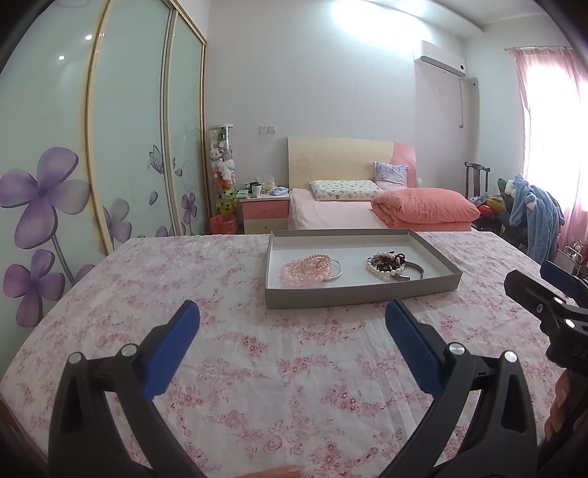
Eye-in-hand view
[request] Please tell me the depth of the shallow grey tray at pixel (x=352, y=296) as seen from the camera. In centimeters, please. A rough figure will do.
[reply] 30cm
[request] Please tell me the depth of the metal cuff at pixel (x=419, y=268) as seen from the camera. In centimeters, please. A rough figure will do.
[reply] 37cm
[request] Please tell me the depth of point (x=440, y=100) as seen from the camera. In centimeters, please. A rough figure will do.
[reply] 202cm
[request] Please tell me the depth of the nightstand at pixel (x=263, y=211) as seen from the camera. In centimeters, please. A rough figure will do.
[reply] 209cm
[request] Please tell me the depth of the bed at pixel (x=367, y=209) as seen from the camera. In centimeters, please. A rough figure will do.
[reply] 172cm
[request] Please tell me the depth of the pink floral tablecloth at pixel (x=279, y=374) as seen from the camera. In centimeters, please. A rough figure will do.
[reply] 20cm
